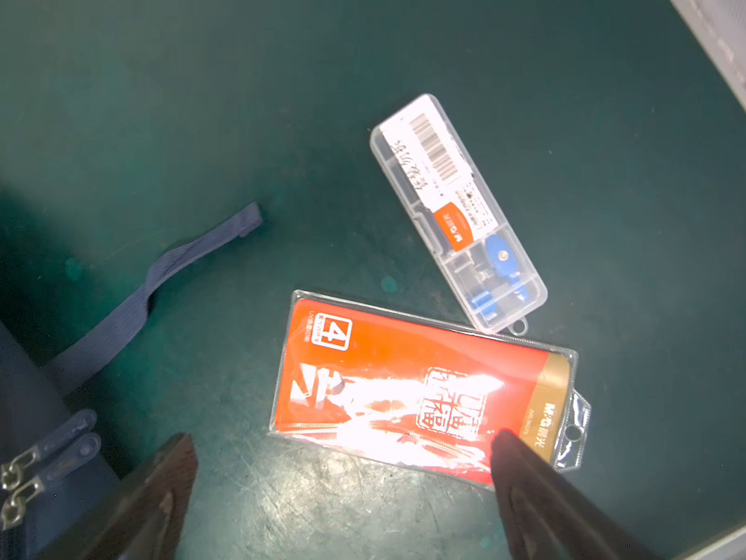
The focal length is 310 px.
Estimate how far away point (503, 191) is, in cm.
18.6
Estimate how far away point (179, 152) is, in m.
0.204
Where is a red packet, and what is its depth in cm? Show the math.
Location: (413, 392)
Edge pixels: (280, 363), (585, 431)
Span in pixels = sqrt((585 - 280)^2 + (431 - 363)^2) = 312 px
Real span: about 18.4 cm
Distance = focal length * real span / span in pixels = 310 * 18.4 / 312 = 18.3 cm
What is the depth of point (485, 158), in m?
0.186
